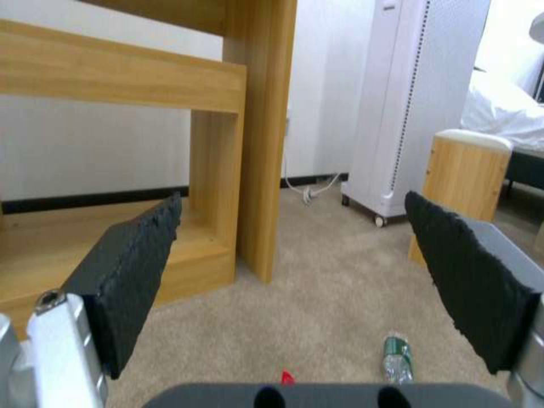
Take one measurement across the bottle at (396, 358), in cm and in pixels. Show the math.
Real size ≈ 7.4 cm
Edge pixels: (382, 360), (412, 357)
Apparent size = √((412 − 382)² + (360 − 357)²) = 30 px
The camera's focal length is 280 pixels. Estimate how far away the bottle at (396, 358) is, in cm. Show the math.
Depth = focal length × real size / apparent size = 280 × 7.4 / 30 = 69.1 cm
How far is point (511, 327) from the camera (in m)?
0.074
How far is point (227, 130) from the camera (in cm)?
80.7
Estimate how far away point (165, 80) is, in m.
0.634
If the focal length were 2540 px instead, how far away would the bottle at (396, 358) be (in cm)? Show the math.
Depth = focal length × real size / apparent size = 2540 × 7.4 / 30 = 626.5 cm
